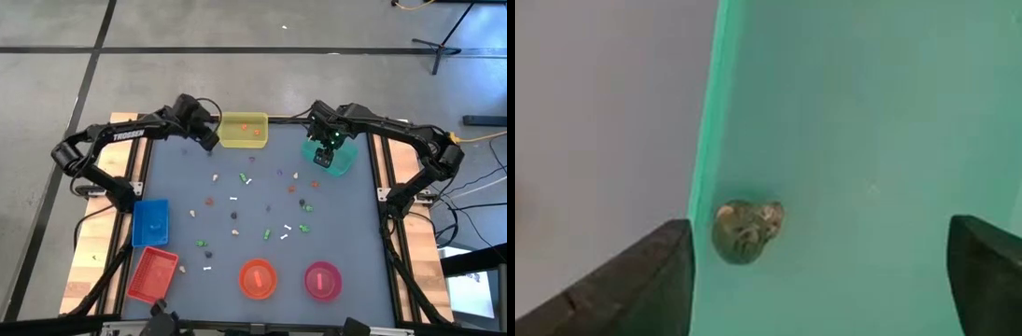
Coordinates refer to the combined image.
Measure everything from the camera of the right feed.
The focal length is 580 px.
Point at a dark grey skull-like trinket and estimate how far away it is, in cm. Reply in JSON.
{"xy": [744, 228], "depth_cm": 19.4}
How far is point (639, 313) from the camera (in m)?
0.075
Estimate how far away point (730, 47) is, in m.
0.185
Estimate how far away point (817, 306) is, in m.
0.210
